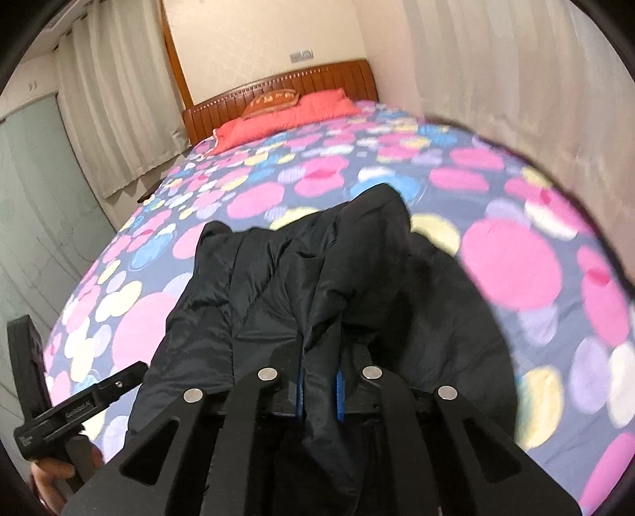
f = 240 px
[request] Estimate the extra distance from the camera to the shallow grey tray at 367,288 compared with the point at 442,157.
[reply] No shallow grey tray in view
[request] Locate the brown wooden headboard and estimate the distance from the camera (centimeters).
[reply] 289,82, 133.6 centimetres
[request] Find a red pillow. Give the pixel, then the depth in centimeters.
[reply] 286,115, 116.2 centimetres
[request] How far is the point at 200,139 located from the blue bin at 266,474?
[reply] Not in the image
